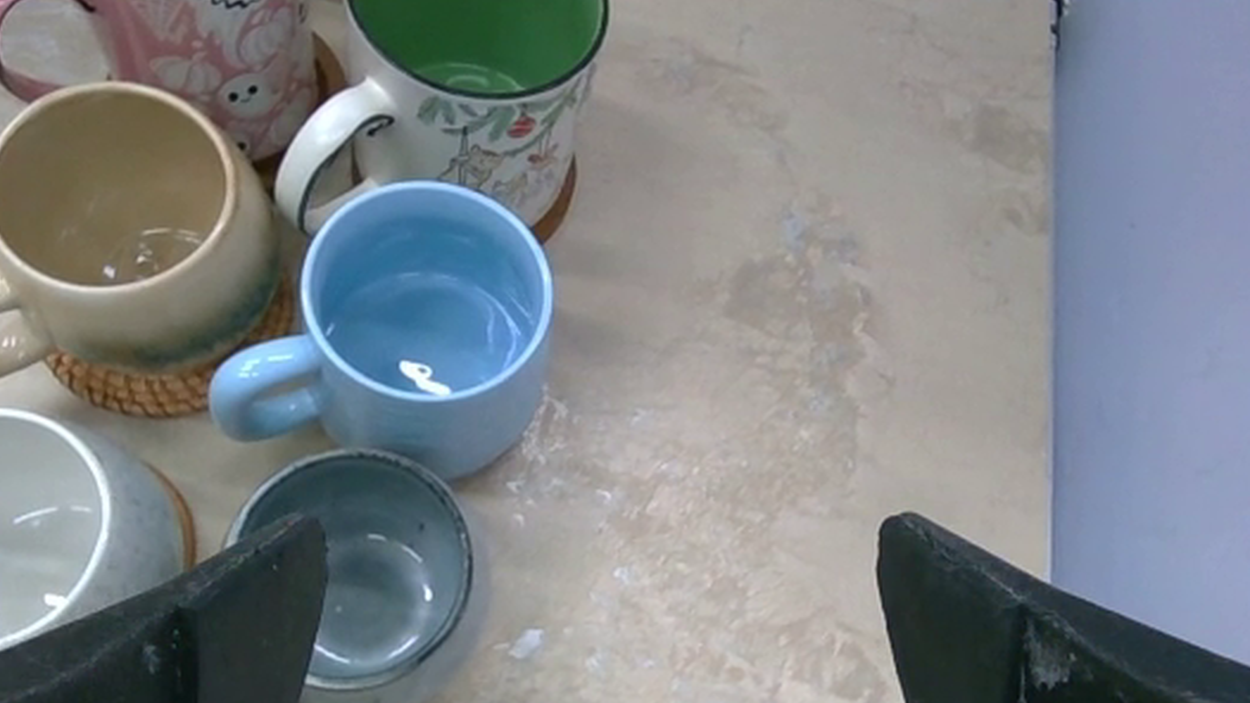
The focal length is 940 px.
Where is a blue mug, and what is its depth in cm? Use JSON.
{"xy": [419, 355], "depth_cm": 42.1}
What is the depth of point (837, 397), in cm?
47.1
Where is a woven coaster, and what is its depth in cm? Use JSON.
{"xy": [177, 395], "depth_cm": 39.6}
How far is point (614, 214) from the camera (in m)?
0.478
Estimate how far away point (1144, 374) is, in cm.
47.2
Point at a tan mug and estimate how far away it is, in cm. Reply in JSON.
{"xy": [129, 219], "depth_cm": 38.5}
